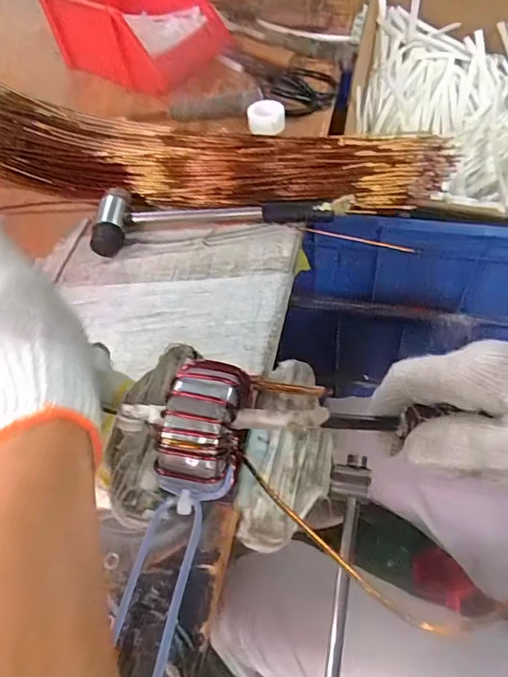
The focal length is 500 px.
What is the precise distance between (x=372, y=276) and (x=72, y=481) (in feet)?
2.044

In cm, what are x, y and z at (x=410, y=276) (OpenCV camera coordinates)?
(23.8, -9.4, 74.0)

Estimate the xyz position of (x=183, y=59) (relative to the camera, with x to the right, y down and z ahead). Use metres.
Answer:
(-0.095, -0.384, 0.686)

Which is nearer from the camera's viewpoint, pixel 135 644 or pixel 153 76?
pixel 135 644

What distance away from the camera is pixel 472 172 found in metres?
0.769

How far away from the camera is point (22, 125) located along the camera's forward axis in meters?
0.645

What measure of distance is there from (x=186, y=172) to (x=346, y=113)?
0.305 m

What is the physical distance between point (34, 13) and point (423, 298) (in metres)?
0.849

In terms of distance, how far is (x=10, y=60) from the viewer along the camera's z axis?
0.847 meters

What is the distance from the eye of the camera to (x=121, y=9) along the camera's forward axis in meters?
0.812

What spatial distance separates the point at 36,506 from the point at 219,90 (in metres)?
0.680

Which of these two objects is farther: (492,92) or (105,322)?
(492,92)

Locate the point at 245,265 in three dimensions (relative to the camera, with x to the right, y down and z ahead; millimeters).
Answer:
(-8, -77, 522)

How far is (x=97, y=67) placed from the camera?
2.548 feet

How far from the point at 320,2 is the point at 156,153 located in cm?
45.4

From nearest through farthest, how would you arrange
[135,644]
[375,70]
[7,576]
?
1. [7,576]
2. [135,644]
3. [375,70]

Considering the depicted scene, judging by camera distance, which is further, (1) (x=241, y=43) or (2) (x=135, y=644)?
(1) (x=241, y=43)

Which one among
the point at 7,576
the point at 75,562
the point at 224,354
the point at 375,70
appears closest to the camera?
the point at 7,576

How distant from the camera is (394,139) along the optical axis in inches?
22.63

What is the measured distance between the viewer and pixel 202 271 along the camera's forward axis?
0.520 m

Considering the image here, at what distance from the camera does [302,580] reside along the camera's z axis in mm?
469

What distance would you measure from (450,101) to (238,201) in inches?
18.53

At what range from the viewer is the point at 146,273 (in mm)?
531
